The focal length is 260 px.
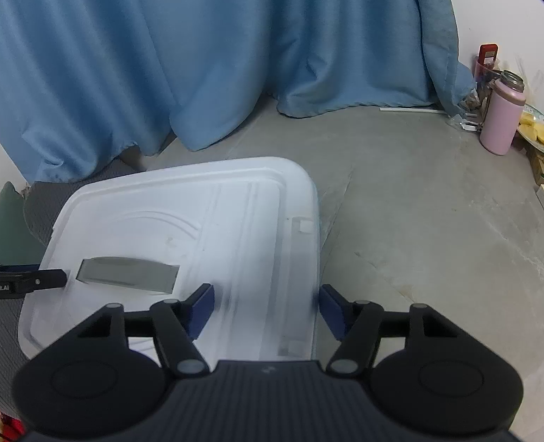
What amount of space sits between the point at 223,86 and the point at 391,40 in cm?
39.9

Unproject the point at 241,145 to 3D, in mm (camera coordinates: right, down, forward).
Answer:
(-69, -171, 579)

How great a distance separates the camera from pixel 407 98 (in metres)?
0.552

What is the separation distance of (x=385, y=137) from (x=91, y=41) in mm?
773

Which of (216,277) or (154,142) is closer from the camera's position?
(216,277)

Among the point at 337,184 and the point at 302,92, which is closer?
the point at 337,184

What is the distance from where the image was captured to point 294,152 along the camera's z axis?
1.726ft

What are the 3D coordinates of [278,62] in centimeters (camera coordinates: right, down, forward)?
(1.6, -36.8, 52.9)

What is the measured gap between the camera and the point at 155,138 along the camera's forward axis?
2.363ft

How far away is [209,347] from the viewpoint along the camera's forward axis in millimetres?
128

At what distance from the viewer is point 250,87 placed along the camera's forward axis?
1.710 feet

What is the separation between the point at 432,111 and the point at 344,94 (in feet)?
0.768

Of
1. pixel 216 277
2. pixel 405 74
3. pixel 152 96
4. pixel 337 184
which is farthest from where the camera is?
pixel 152 96

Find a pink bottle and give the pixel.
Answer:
[501, 118]

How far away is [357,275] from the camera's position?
1.114ft

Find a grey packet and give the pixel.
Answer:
(127, 275)

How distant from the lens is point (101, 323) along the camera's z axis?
7.1 centimetres

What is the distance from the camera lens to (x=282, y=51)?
508 millimetres

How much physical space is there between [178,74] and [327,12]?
38.3 centimetres
